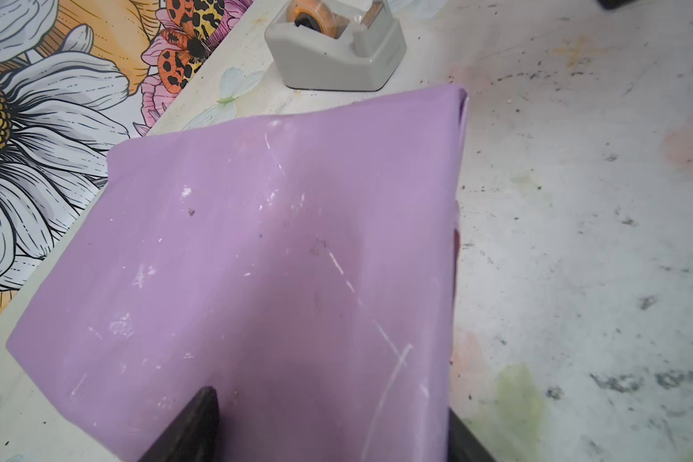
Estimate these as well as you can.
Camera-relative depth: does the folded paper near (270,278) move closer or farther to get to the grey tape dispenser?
farther
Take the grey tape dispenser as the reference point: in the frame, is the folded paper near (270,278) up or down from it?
down
